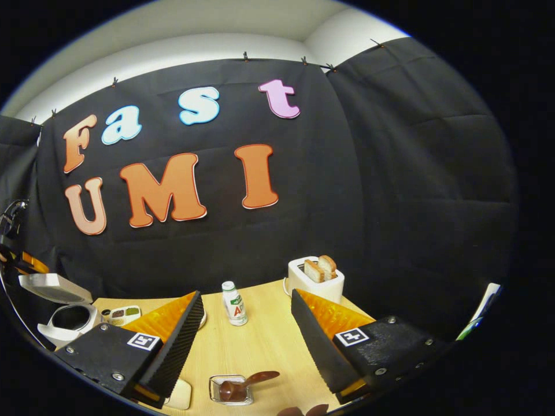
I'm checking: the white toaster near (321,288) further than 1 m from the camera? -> No.
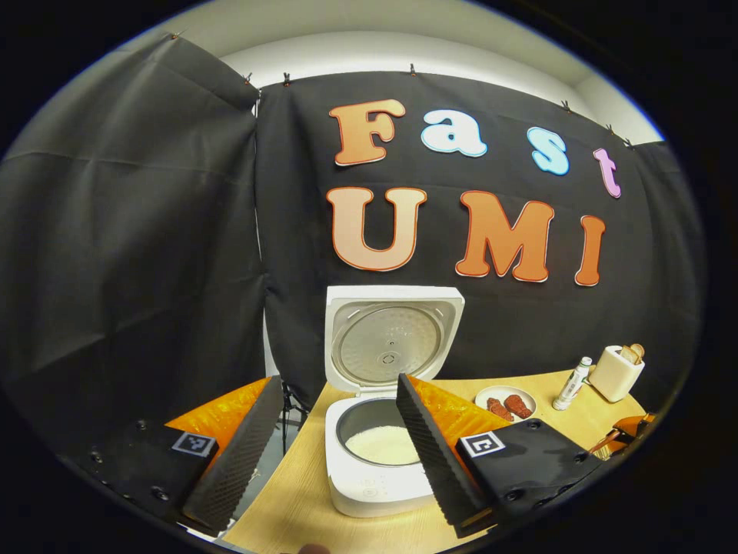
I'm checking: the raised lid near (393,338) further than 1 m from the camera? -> No.
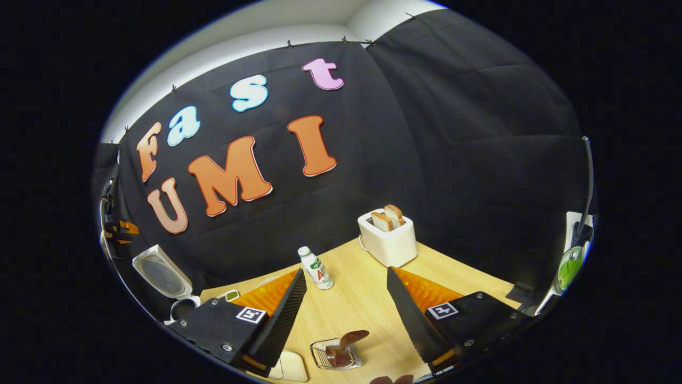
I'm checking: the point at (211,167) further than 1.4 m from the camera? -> No.
